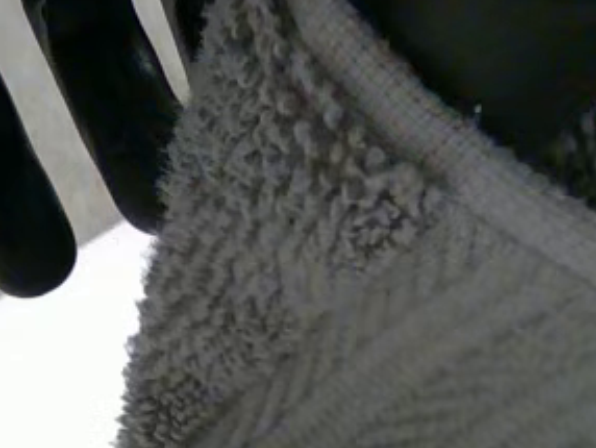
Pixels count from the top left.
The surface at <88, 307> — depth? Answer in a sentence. The surface at <88, 307> appears at a camera distance of 20.0 in.
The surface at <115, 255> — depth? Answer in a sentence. The surface at <115, 255> appears at a camera distance of 23.1 in.
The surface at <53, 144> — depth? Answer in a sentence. The surface at <53, 144> appears at a camera distance of 25.1 in.
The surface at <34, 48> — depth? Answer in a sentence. The surface at <34, 48> appears at a camera distance of 24.6 in.
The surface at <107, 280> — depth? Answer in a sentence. The surface at <107, 280> appears at a camera distance of 21.4 in.
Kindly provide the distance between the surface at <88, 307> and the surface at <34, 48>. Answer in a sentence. The 3D distance between the surface at <88, 307> and the surface at <34, 48> comes to 9.2 in.
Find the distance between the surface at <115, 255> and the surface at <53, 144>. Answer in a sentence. Going straight from the surface at <115, 255> to the surface at <53, 144> covers 4.6 in.
